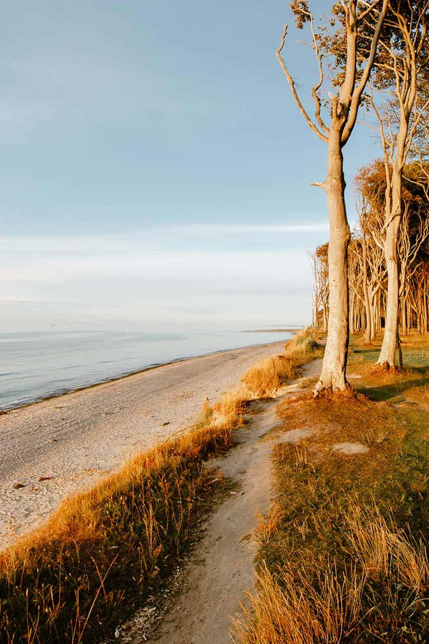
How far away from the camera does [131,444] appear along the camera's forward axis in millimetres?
15036

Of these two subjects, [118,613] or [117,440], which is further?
[117,440]

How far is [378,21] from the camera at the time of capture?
477 inches

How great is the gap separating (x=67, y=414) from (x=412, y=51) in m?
21.0

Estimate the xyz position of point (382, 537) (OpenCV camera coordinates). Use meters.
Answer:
(1.93, 2.41, 5.36)

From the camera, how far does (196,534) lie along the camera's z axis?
24.7ft

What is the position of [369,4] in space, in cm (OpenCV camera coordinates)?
(575, -1171, 1413)

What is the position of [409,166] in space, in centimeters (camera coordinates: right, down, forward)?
(1381, -1105, 2882)

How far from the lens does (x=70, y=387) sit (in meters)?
28.9

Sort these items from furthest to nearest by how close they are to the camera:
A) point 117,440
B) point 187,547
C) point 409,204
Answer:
point 409,204 → point 117,440 → point 187,547

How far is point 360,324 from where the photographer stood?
2316 inches

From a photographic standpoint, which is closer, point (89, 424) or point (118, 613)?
point (118, 613)

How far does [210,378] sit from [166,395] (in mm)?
5511

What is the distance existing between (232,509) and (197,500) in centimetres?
83

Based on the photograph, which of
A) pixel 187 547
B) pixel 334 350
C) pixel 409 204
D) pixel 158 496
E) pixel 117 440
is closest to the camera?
pixel 187 547

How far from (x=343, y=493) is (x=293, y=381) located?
13.3m

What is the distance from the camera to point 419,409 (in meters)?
12.4

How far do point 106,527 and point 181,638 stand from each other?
8.71 feet

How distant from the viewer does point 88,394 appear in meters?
25.3

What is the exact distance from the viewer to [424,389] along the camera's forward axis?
14.5 meters

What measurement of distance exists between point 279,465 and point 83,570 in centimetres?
428

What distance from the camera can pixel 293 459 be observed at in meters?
9.48

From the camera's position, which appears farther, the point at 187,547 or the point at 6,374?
the point at 6,374
